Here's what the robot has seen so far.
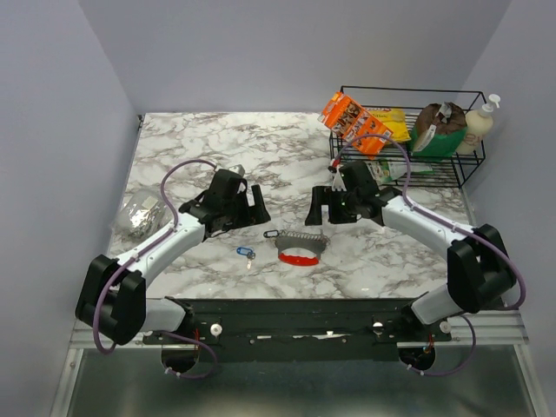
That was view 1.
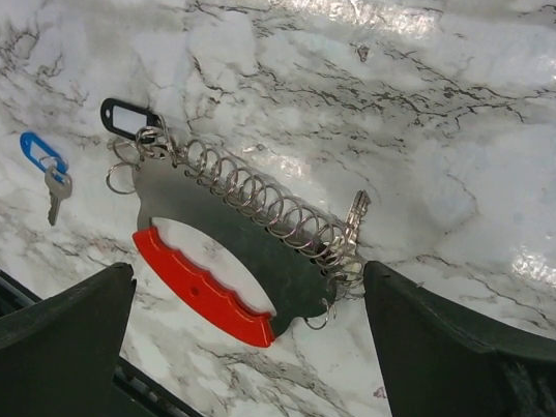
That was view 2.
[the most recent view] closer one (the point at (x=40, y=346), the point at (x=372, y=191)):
The point at (x=40, y=346)
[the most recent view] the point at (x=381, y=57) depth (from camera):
184 mm
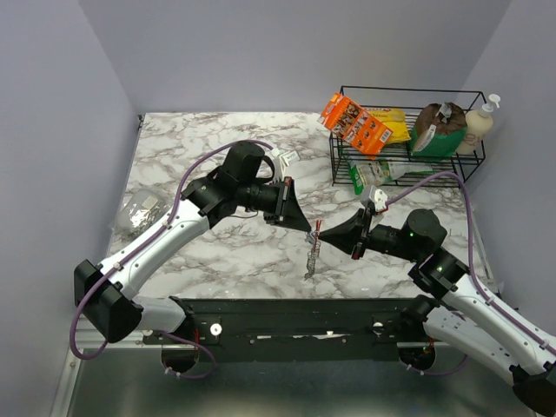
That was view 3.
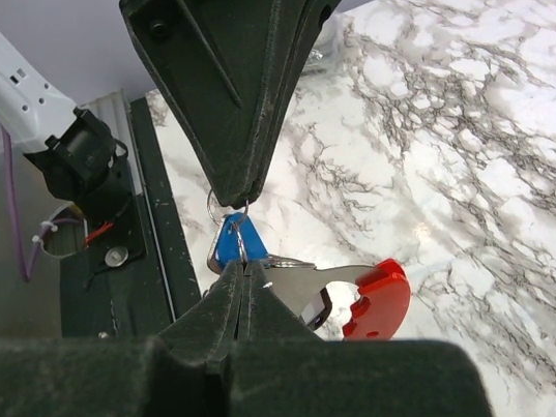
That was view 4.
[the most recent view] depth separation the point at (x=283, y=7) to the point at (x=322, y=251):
315 mm
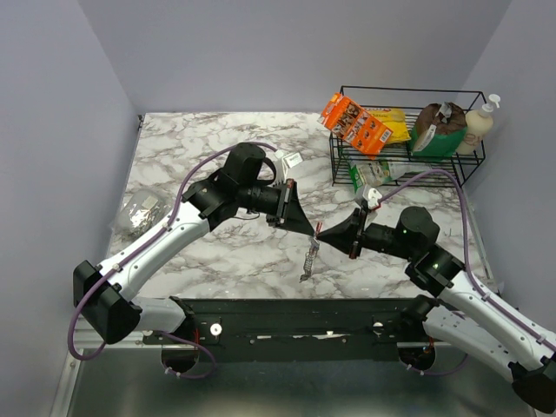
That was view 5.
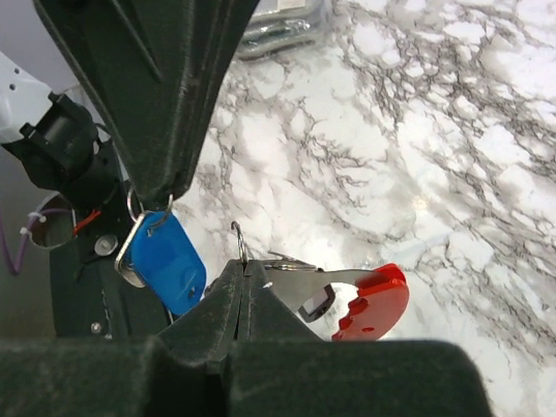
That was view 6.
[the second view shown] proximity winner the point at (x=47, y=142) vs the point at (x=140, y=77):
The point at (x=140, y=77)
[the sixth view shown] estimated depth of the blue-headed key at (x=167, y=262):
132 mm
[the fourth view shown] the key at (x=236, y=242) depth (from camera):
153 mm
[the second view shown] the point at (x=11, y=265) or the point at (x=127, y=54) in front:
The point at (x=127, y=54)
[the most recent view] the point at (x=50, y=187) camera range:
452 mm
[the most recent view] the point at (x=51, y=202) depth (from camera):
554 mm
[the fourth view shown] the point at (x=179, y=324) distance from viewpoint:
89 mm
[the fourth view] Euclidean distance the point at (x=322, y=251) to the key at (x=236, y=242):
304 mm
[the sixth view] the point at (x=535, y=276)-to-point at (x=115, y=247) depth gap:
115 mm
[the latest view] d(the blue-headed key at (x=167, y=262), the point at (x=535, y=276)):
348 mm
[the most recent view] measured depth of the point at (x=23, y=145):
405 mm
